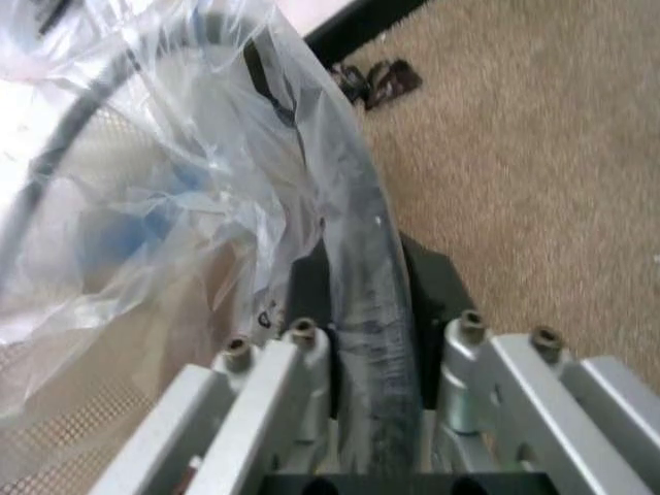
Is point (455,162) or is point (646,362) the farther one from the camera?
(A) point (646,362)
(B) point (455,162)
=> (B)
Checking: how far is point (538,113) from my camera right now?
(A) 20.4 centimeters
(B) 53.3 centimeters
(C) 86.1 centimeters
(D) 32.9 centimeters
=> (D)
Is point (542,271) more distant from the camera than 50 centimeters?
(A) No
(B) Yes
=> (A)
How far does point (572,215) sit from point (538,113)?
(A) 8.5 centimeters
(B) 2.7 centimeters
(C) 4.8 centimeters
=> (A)
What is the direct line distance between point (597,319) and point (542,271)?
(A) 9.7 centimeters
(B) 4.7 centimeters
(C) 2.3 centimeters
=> (B)
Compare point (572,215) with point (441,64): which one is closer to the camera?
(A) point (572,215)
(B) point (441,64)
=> (A)
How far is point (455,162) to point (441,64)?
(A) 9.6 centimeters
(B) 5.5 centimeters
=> (A)
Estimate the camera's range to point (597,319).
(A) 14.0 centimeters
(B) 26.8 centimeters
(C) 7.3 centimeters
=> (B)
